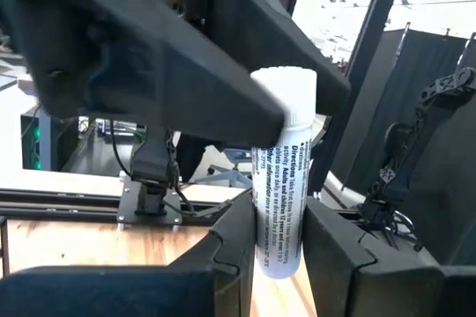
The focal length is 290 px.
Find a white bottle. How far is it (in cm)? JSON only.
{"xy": [279, 184], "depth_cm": 8.9}
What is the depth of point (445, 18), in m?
2.77
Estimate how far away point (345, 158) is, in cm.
286.8
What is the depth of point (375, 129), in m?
2.63
